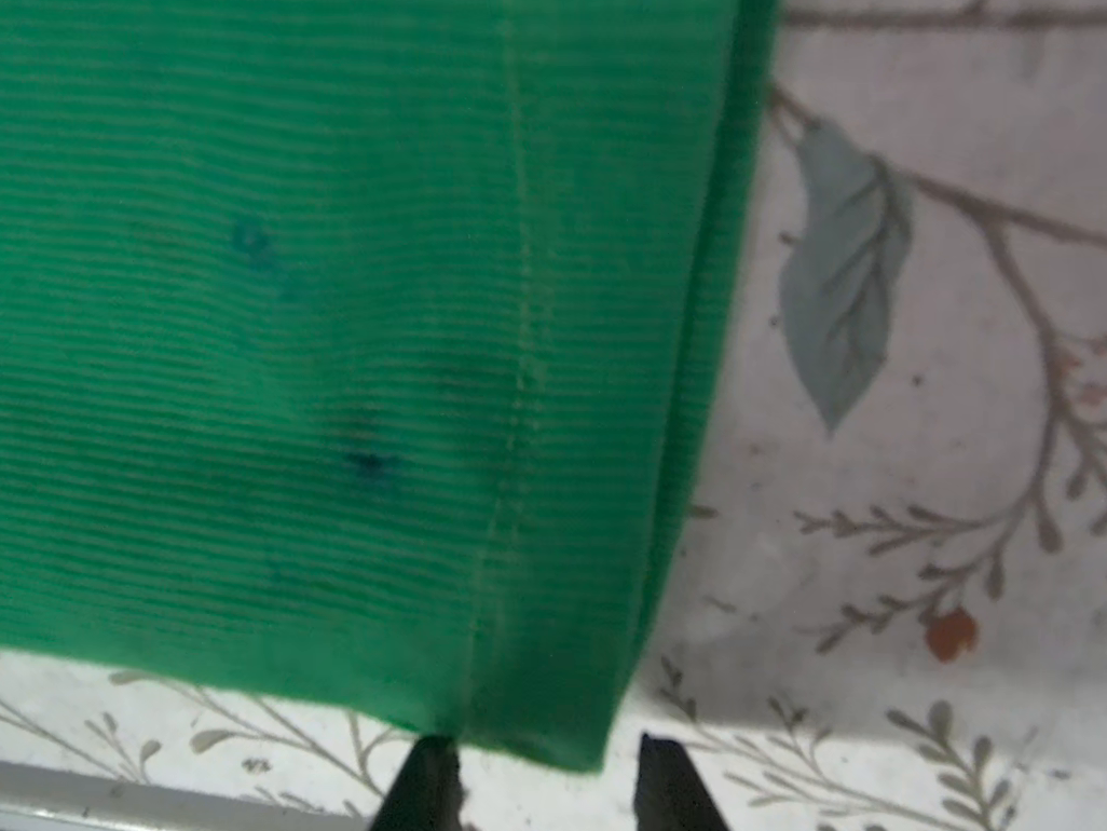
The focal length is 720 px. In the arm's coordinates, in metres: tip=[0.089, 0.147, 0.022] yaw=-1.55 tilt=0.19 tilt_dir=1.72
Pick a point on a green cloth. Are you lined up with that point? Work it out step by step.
Green cloth: pixel (142, 122)
Going straight down, the gripper lands at: (549, 744)
Offset right in the image ≈ -0.040 m
Offset up in the image ≈ 0.076 m
Image right, in the arm's axes = (cos(yaw), sin(yaw)) = (cos(-1.55), sin(-1.55)) = (0.021, -1.000)
Image up, in the arm's axes = (-sin(yaw), cos(yaw)) = (1.000, 0.021)
Move = offset right × image right + offset up × image up = -0.040 × (0.021, -1.000) + 0.076 × (1.000, 0.021) = (0.075, 0.042) m
New position = tip + move = (0.089, 0.147) + (0.075, 0.042) = (0.164, 0.189) m
Length of the move = √(0.075² + 0.042²) = 0.086 m
Lined up (within 0.02 m)? 0.086 ≥ 0.02, so no
